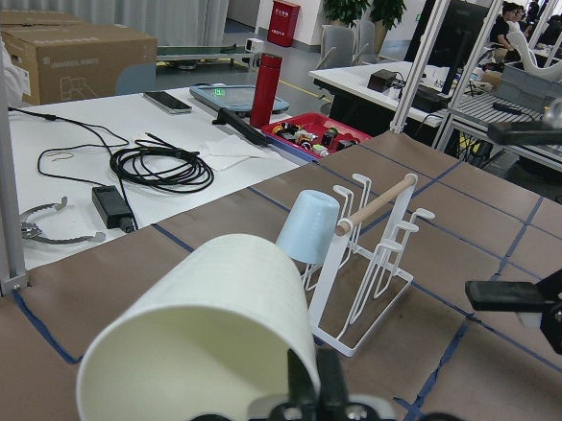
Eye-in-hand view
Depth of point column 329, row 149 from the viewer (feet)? That's 4 feet.
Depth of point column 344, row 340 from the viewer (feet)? That's 2 feet.
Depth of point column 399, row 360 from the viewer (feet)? That's 2 feet.
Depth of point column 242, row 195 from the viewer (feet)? That's 3 feet.
